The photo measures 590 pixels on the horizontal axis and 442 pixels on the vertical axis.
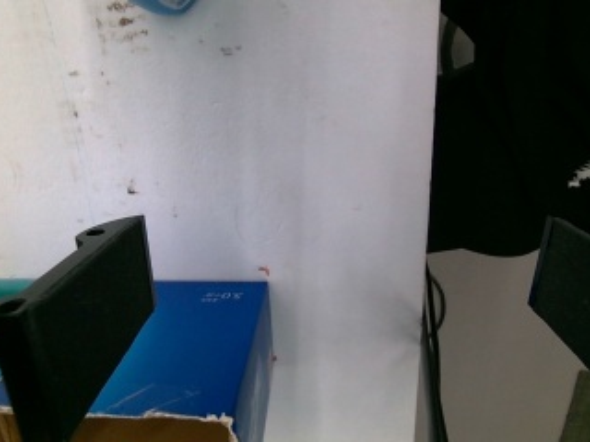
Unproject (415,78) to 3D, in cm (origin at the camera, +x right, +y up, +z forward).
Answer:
(9.6, 11.3, 31.4)

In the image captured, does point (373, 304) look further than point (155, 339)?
Yes

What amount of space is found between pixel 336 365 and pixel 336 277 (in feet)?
0.32

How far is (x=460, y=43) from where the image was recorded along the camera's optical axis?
75.3 centimetres

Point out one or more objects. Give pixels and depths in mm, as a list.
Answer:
- box [192,341]: 285 mm

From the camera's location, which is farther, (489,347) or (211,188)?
(489,347)

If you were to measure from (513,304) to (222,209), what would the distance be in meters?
0.94

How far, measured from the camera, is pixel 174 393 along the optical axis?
237 mm

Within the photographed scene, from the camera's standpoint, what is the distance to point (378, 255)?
361mm

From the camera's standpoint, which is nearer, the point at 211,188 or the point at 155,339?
the point at 155,339

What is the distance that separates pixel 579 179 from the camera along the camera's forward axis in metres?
0.38

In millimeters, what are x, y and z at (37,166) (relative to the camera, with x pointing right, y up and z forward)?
(-222, 47, 351)

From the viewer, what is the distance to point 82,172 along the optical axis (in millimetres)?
350

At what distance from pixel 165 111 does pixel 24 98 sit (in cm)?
11.6

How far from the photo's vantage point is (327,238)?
14.09 inches

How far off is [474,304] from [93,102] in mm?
989

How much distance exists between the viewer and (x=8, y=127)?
342 millimetres

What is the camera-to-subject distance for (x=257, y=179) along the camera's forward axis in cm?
34.4
